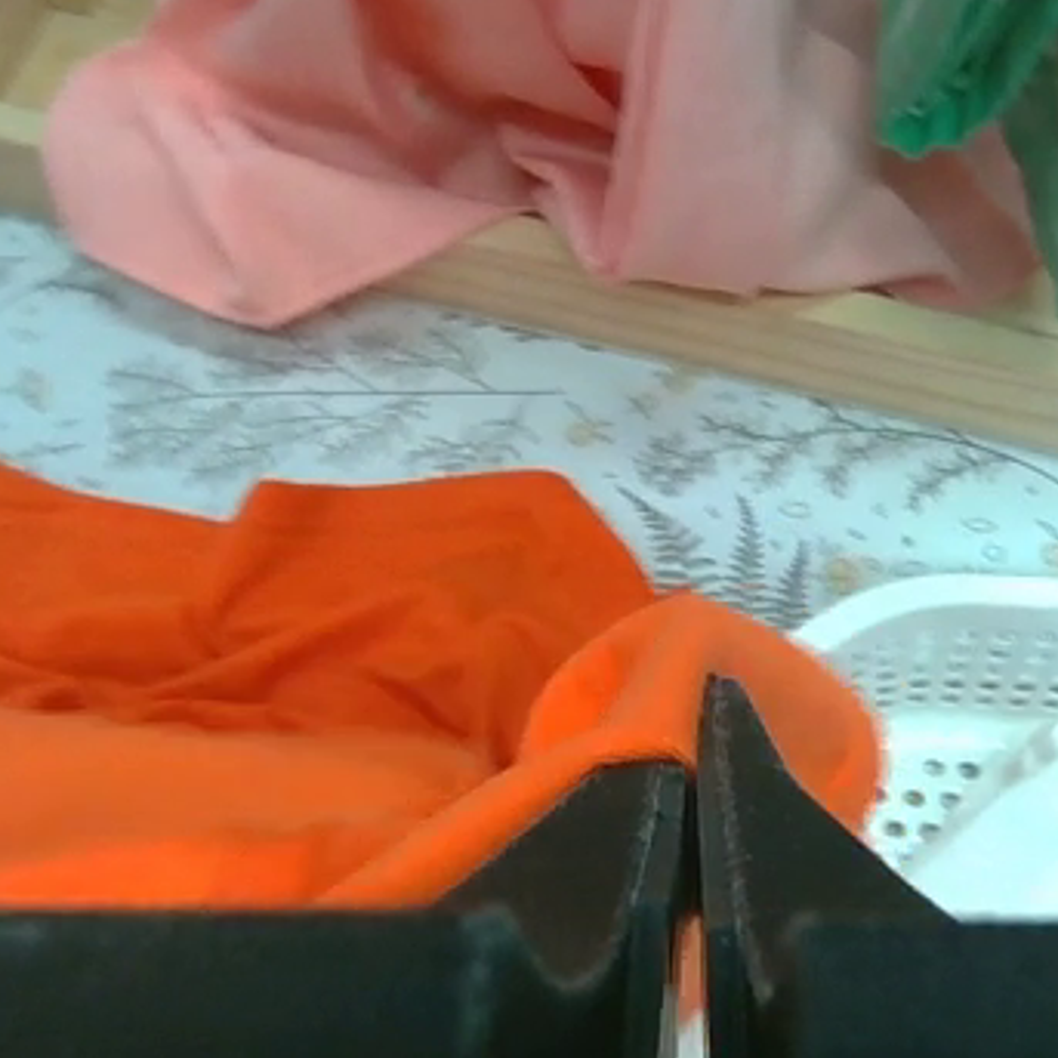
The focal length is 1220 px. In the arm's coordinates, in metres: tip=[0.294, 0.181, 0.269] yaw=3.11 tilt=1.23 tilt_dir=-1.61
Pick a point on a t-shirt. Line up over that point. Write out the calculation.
T-shirt: at (180, 695)
Going straight down, the gripper lands at: (698, 890)
Error right in the image: about -0.170 m
Error up in the image: about 0.060 m
Image right, in the arm's axes = (cos(yaw), sin(yaw)) = (cos(3.11), sin(3.11)) = (-1.000, 0.032)
Image up, in the arm's axes = (-sin(yaw), cos(yaw)) = (-0.032, -1.000)
Move = error right * image right + error up * image up = -0.170 * (-1.000, 0.032) + 0.060 * (-0.032, -1.000) = (0.168, -0.065) m
Target = tip + move = (0.294, 0.181) + (0.168, -0.065) = (0.462, 0.116) m
Distance to move = sqrt(0.168^2 + (-0.065)^2) = 0.180 m
Already lined up (within 0.02 m)? 0.180 >= 0.02, so no
